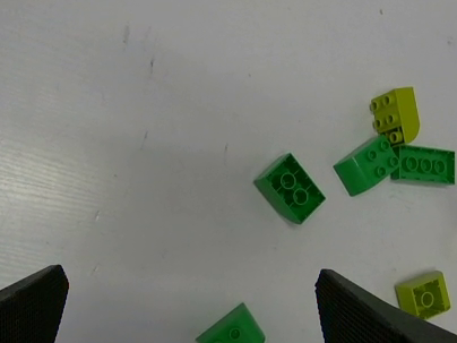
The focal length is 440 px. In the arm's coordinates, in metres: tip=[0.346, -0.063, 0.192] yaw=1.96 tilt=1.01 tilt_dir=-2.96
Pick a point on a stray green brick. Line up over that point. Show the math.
Stray green brick: at (232, 341)
Going straight down, the gripper lands at: (123, 268)
Gap right in the image ≈ 0.079 m
Gap up in the image ≈ -0.053 m
Image right, in the arm's axes = (cos(yaw), sin(yaw)) = (cos(1.96), sin(1.96)) = (-0.379, 0.925)
Image up, in the arm's axes = (-sin(yaw), cos(yaw)) = (-0.925, -0.379)
Move = gap right × image right + gap up × image up = 0.079 × (-0.379, 0.925) + (-0.053) × (-0.925, -0.379) = (0.019, 0.093) m
Goal = tip + move = (0.346, -0.063) + (0.019, 0.093) = (0.365, 0.030) m
Distance to move = √(0.019² + 0.093²) = 0.095 m
Lined up already (within 0.02 m)? 0.095 ≥ 0.02, so no
